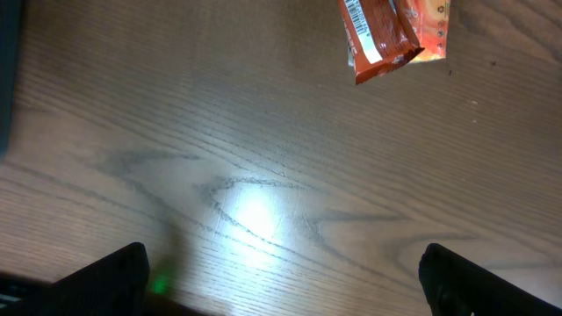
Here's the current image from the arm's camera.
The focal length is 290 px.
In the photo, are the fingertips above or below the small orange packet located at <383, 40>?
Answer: Below
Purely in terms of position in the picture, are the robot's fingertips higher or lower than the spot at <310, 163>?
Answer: Lower
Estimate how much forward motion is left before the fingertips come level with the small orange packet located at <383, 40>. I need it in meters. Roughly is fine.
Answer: Roughly 0.14 meters
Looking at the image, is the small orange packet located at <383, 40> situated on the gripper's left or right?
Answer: Right
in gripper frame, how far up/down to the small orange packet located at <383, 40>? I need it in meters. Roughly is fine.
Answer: 0.06 meters up
